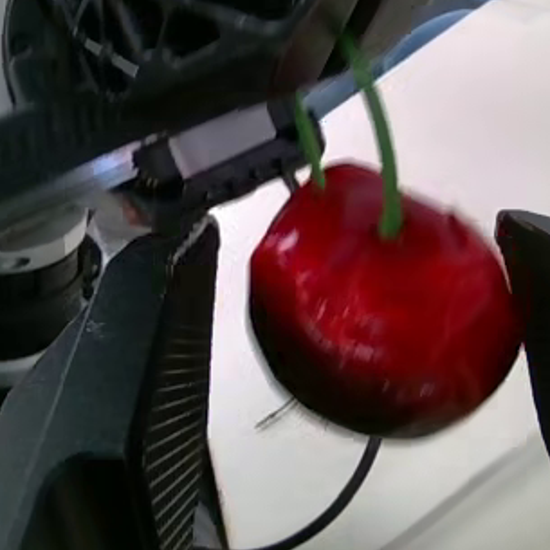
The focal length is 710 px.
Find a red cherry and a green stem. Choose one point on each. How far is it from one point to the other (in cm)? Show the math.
Red cherry: pixel (390, 336), depth ~ 8.2 cm
Green stem: pixel (394, 206), depth ~ 8.4 cm
Offset across the image ~ 1.5 cm
Depth offset = 8.4 - 8.2 = 0.2 cm
Straight-line distance = sqrt(offset across the image**2 + depth offset**2) = sqrt(1.5**2 + 0.2**2) = 1.5 cm
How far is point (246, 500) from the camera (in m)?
0.36
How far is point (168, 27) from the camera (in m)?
0.09
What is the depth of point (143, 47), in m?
0.10
